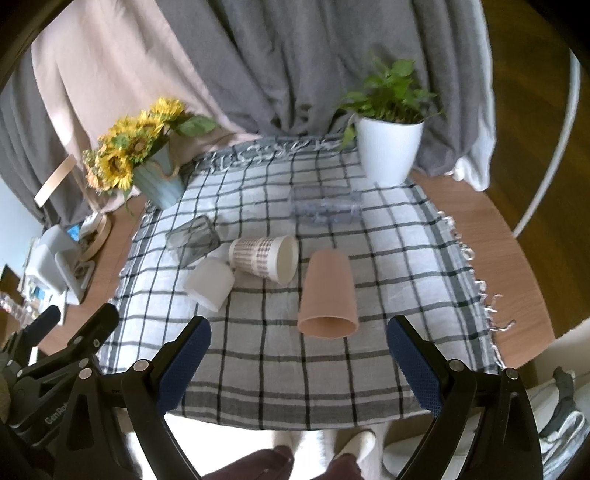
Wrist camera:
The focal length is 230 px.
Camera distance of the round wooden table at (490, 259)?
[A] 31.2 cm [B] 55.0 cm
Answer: [A] 31.2 cm
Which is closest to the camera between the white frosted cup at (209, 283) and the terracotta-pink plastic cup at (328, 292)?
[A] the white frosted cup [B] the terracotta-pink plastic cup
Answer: [B] the terracotta-pink plastic cup
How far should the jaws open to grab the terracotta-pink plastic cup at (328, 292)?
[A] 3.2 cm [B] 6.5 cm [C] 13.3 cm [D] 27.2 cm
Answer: [B] 6.5 cm
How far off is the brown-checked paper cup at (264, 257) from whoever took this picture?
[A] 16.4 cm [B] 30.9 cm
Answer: [B] 30.9 cm
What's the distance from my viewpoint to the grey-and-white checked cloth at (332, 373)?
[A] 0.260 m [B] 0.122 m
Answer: [A] 0.260 m
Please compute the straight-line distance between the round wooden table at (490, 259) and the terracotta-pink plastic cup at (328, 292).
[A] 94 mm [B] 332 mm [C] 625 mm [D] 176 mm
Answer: [B] 332 mm
